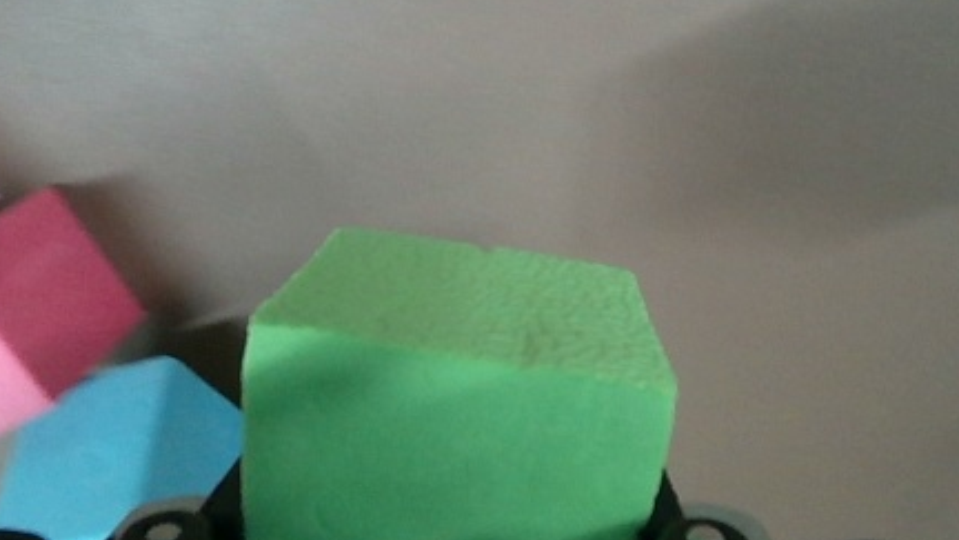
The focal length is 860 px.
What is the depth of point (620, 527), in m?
0.122
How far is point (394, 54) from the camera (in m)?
0.287
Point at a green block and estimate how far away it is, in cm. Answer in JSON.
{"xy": [456, 403], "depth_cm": 11.9}
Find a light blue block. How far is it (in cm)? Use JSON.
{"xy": [140, 434], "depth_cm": 28.6}
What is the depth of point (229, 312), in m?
0.329
